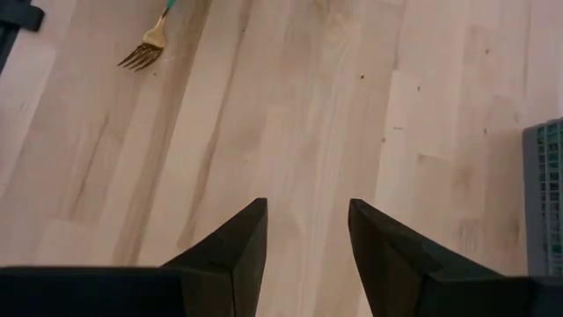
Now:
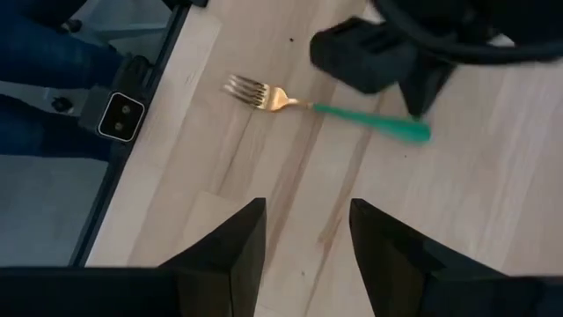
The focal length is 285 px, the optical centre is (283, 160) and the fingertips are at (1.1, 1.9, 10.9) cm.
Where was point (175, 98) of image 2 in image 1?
[8, 125]
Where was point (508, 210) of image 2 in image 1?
[325, 195]
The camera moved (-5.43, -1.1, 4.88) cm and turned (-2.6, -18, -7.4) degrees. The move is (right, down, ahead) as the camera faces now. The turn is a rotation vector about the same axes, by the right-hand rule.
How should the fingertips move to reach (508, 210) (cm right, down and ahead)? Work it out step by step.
Match in image 1: (325, 195)
Lens distortion: small
With the camera's turn undone = (325, 195) rotated by (2.6, 18, 7.4) degrees = (419, 197)
Disparity in x = 419 - 508 = -89 px
Pixels from centre = 419 - 283 = 136 px
Depth = (focal length * move right - pixels from centre * move ahead) / disparity = (285 * (-5.43) - 136 * 4.88) / (-89) = (-1547.55 - 663.68) / (-89) = -2211.23 / (-89) = 24.8 cm
Right of the camera ~ 19.9 cm
Down from the camera ~ 4.5 cm
From the fingertips = (right, down, depth) - fingertips = (19.9, 4.5, 24.8) - (1.1, 1.9, 10.9) = (18.8, 2.6, 13.9) cm
Between the fingers? no
